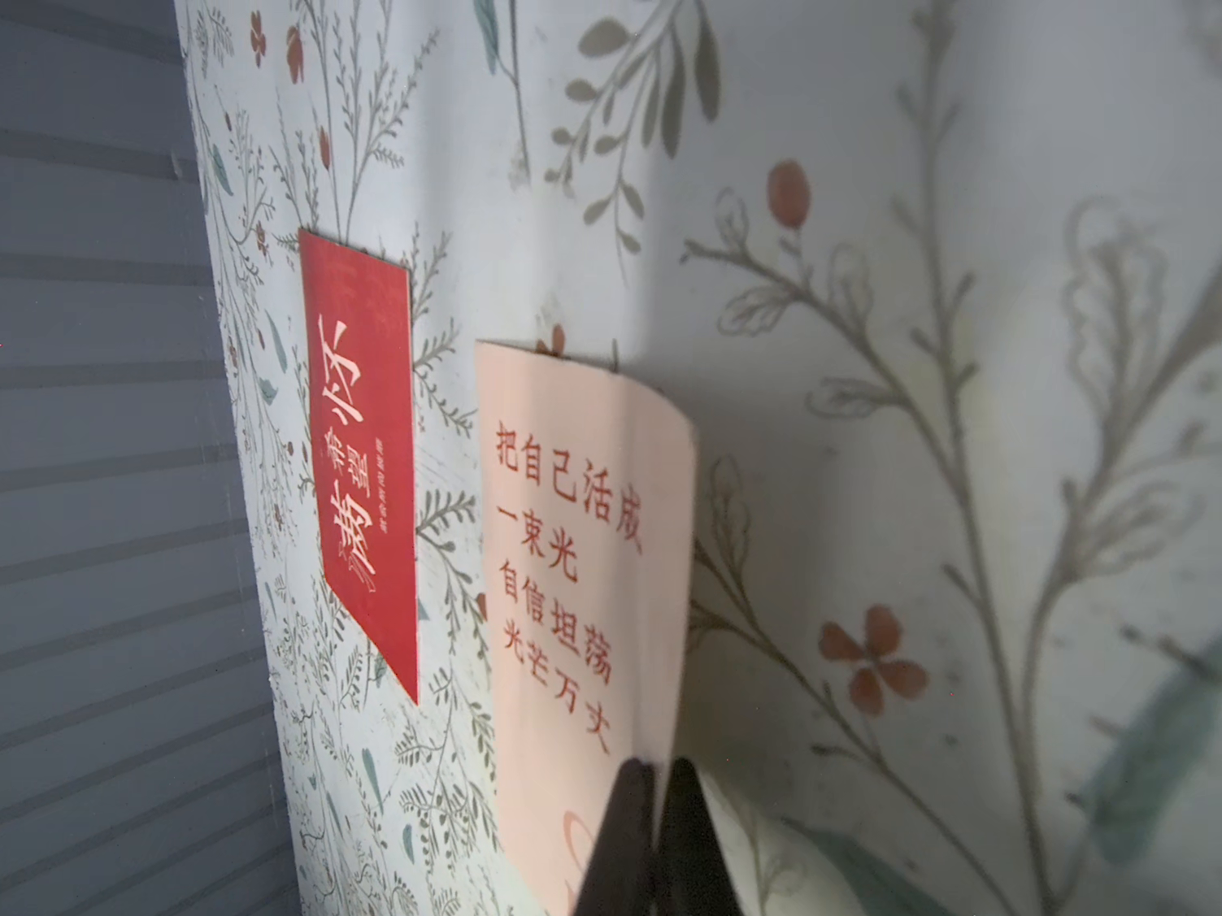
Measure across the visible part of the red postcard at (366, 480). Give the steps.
Actual size ≈ 14.1 cm
Opposite edges: (353, 250), (377, 648)
Apparent size = √((377 − 353)² + (648 − 250)²) = 399 px
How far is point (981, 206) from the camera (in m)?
0.056
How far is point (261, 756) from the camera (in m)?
0.479
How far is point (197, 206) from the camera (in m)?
0.325
